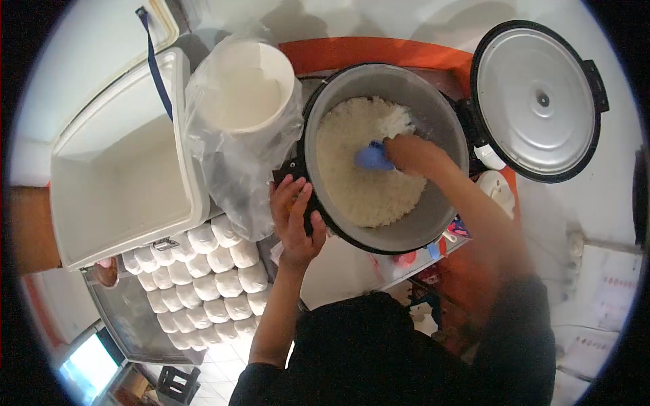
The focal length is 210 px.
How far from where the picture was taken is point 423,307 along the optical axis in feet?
3.432

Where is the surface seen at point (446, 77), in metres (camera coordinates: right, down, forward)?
(0.577, -0.596, 0.790)

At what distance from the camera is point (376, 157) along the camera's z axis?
0.449m

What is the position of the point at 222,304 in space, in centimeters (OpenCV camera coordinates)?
(-32.3, 31.9, 50.4)

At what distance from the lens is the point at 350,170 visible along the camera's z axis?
1.682 feet

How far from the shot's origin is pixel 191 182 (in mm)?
231

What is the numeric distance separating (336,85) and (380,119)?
0.206 metres

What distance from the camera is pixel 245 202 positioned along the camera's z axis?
1.051 feet

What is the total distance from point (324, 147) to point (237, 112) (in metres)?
0.273

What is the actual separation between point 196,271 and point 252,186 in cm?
38.1

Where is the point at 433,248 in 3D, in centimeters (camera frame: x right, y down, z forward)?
(34.6, 16.9, 62.9)

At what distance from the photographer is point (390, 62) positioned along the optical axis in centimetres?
74.3

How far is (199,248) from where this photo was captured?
44.4 cm

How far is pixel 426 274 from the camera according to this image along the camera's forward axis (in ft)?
4.741

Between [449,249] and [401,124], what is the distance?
0.581 metres

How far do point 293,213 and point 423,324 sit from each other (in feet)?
3.878

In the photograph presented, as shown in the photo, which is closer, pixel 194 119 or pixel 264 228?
pixel 194 119

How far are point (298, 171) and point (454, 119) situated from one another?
0.353m

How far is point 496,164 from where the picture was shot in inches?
23.22
